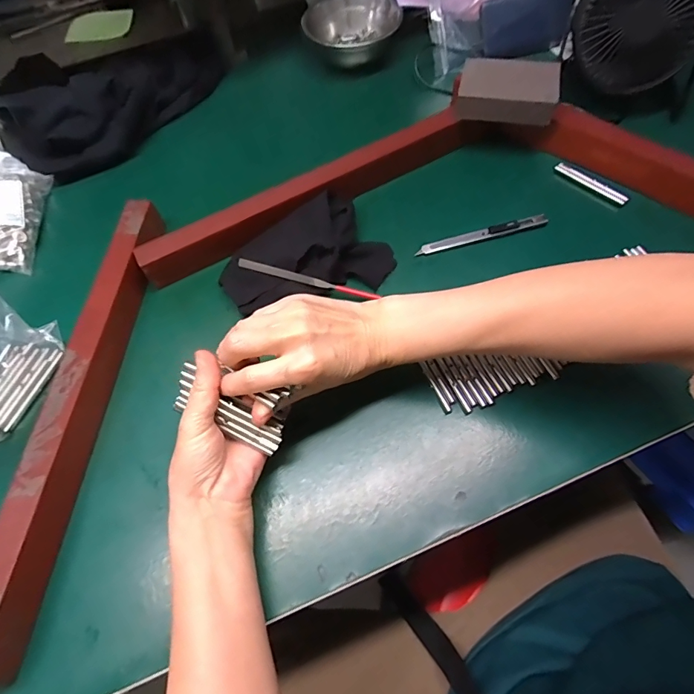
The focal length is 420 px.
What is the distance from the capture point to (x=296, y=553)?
11.61 inches

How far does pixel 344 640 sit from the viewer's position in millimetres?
502

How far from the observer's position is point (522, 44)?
21.93 inches

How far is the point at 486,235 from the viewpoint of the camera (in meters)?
0.41

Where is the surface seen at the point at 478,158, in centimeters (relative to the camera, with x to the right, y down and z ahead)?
(14.9, -21.5, 47.3)

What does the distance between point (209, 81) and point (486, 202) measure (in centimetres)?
41.6

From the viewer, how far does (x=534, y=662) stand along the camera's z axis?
0.34 metres

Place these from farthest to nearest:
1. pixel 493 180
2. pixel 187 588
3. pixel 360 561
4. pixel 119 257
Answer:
pixel 493 180
pixel 119 257
pixel 360 561
pixel 187 588

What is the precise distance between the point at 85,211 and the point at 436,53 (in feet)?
1.61

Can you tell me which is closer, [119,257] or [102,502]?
[102,502]

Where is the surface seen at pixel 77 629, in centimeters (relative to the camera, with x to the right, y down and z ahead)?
(-18.6, 19.5, 28.7)

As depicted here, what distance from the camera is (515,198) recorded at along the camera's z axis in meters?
0.45

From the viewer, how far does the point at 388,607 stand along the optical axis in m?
0.51

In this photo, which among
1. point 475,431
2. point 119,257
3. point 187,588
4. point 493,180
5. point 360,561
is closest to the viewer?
point 187,588

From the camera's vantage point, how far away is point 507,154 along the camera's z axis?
0.46m

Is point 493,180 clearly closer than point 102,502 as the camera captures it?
No

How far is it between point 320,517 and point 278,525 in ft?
0.10

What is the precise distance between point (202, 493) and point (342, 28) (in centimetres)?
61.8

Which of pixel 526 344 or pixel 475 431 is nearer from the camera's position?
pixel 526 344

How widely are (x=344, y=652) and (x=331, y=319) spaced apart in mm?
439

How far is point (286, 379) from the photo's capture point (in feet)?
0.86

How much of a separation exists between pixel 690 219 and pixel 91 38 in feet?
2.67

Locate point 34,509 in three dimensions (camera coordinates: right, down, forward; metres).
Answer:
(-0.218, 0.113, 0.289)
